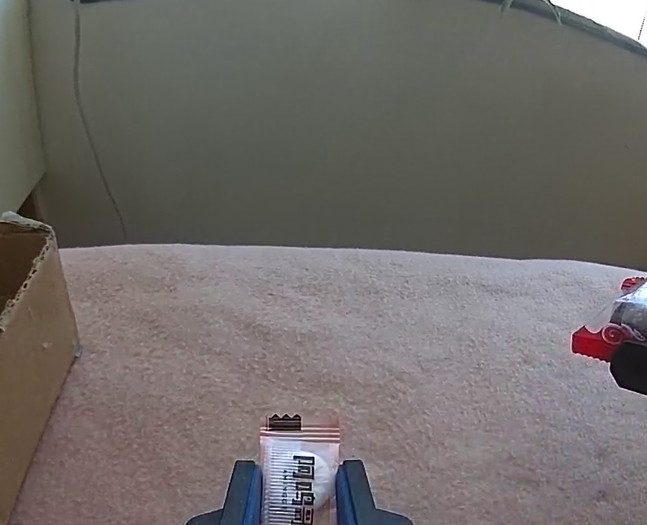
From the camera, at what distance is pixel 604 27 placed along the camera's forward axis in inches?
22.71

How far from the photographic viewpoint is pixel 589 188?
2.391 ft

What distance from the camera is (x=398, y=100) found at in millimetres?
613

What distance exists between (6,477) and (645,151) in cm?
92.7

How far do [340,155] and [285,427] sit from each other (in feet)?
1.806

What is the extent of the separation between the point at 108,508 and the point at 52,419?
0.049 meters

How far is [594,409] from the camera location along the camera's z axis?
21.6 centimetres

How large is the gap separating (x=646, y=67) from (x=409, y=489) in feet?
2.576

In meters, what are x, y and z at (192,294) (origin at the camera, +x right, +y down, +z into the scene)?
(-0.066, 0.015, 0.239)

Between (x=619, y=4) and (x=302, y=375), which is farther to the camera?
(x=619, y=4)

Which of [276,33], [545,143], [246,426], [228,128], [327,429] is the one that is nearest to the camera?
[327,429]

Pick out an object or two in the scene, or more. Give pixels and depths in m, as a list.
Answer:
- pink blanket (465, 379): 0.220 m

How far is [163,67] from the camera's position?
0.545 m

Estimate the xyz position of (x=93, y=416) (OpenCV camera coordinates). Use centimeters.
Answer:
(-9.4, 6.0, 17.3)

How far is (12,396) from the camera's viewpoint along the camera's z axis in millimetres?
133

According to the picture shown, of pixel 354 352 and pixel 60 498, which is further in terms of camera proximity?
pixel 354 352

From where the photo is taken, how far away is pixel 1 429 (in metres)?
0.124

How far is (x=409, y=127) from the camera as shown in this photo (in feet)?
2.088
